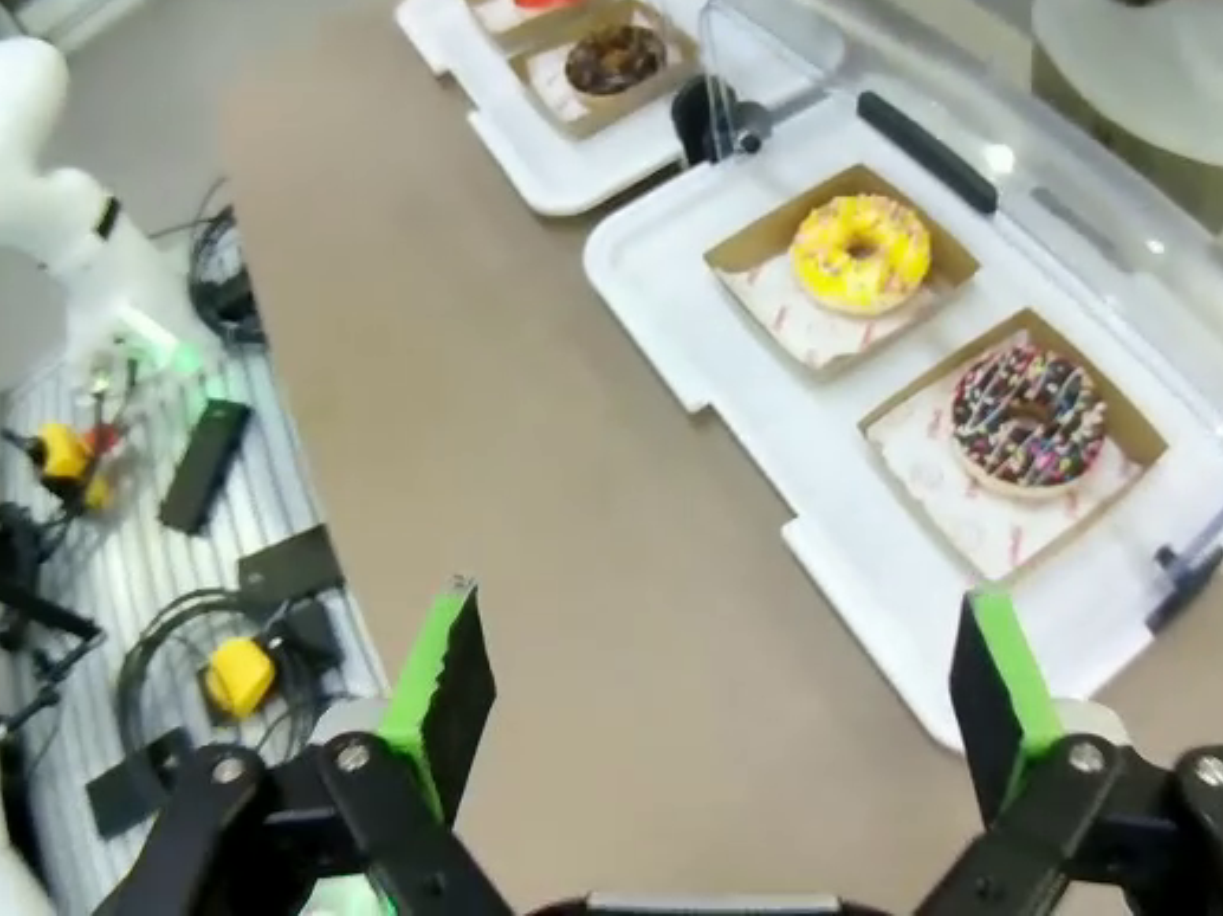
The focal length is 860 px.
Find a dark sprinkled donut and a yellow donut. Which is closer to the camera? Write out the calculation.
Dark sprinkled donut: at (616, 57), depth ≈ 72.6 cm
Yellow donut: at (857, 252), depth ≈ 58.2 cm
Compare the depths: 58.2 < 72.6
Closer to the camera: yellow donut
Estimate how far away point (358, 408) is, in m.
0.619
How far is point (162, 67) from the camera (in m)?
2.875
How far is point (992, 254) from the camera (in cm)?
56.7
